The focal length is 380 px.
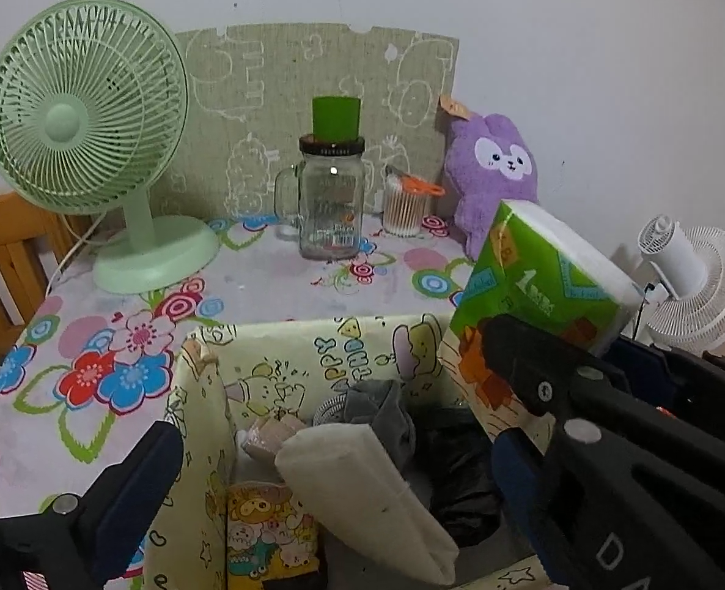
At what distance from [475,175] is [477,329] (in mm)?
388

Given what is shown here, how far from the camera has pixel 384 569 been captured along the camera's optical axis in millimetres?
173

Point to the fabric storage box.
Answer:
(203, 440)

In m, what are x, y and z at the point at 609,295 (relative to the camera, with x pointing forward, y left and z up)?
(0.083, -0.065, 0.001)

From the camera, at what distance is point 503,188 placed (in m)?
0.449

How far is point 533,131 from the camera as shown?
529 millimetres

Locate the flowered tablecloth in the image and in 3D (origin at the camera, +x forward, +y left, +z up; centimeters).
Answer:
(87, 356), at (28.9, 26.4, -5.6)

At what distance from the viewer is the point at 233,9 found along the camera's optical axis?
36.6cm

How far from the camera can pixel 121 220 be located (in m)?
0.490

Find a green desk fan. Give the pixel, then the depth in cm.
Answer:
(87, 118), 22.2 cm

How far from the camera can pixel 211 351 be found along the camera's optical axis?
7.50 inches

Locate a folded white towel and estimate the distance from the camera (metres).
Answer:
(368, 496), 0.140 metres

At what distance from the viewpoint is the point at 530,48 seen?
446 mm

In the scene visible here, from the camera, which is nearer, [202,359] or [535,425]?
[535,425]

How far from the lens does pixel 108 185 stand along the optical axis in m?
0.278

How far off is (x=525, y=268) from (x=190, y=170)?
1.684 feet

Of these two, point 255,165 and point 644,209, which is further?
point 644,209

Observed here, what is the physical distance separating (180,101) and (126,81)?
5.6cm

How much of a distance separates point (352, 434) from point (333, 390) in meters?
0.076

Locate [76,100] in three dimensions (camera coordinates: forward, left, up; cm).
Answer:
(20.8, 22.5, 16.4)

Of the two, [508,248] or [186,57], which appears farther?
[186,57]

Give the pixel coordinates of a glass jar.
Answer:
(331,202)
